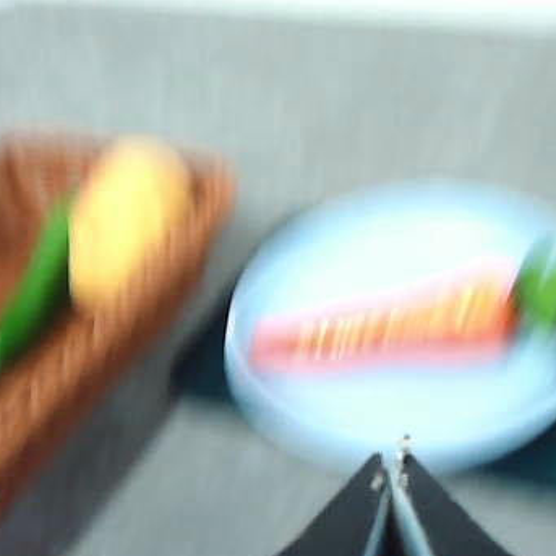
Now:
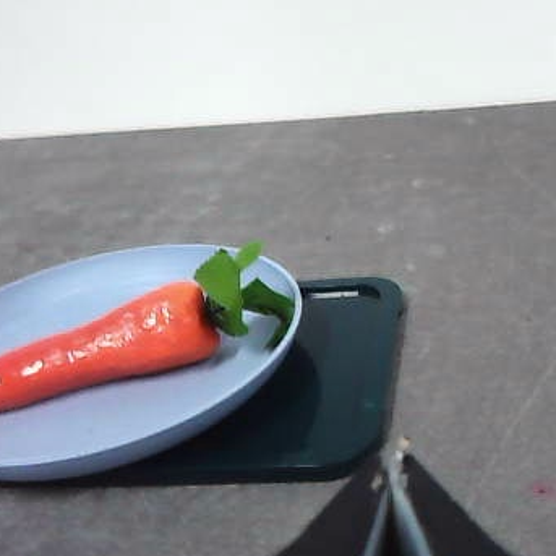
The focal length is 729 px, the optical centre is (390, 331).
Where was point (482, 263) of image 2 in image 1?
out of view
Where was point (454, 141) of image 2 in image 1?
out of view
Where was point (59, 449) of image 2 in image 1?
[374, 413]
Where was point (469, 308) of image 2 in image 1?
out of view
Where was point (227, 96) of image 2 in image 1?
out of view
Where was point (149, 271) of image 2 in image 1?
[445, 221]
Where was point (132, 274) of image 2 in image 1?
[427, 221]
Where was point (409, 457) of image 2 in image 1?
on the gripper
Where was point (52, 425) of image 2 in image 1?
[365, 383]
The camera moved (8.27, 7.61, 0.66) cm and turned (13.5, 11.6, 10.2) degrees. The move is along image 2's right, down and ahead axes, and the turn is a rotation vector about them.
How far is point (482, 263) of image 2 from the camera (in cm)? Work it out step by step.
Same point in image 1: out of view, so can't triangulate
Estimated depth ≈ 44.6 cm
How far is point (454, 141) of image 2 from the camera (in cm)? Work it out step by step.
Same point in image 1: out of view, so can't triangulate
Estimated depth ≈ 63.9 cm
